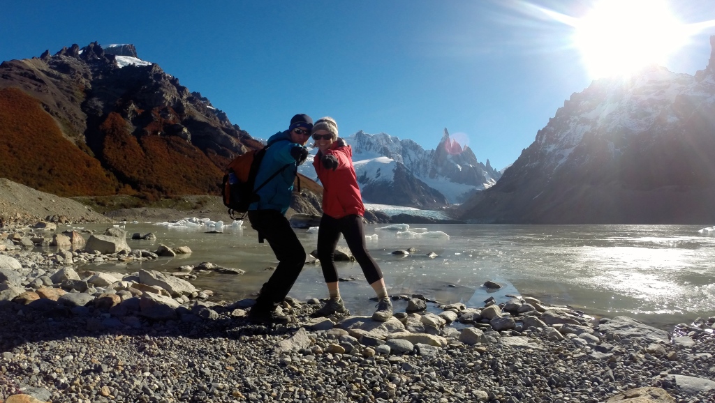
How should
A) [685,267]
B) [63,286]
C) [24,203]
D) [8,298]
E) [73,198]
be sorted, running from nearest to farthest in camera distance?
[8,298]
[63,286]
[685,267]
[24,203]
[73,198]

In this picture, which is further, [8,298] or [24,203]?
[24,203]

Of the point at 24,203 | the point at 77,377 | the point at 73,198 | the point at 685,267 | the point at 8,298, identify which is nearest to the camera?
the point at 77,377

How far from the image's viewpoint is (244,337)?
13.0ft

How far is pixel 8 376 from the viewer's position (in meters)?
2.51

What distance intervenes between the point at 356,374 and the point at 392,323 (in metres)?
1.37

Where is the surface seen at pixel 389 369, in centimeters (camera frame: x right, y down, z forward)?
(26, 133, 321)

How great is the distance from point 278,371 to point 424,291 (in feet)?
17.3

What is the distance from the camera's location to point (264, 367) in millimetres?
3182

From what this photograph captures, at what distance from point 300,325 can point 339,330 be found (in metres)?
0.54

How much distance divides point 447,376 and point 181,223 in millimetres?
47964

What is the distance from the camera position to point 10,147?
5828 cm

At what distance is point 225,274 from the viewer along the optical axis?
988 centimetres

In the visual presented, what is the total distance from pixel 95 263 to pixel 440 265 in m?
9.88

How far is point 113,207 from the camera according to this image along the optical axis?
5391 centimetres

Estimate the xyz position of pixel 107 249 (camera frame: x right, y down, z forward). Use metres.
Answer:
(-7.98, 1.55, 12.98)

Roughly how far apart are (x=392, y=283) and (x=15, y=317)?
659cm

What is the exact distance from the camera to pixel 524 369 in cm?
330

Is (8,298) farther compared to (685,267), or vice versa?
(685,267)

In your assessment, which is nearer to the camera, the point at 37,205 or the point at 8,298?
the point at 8,298

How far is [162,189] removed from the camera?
6600 centimetres

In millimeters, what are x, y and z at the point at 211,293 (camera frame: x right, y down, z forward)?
(-2542, 1608, 7070)

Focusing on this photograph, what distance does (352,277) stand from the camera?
9.44 meters
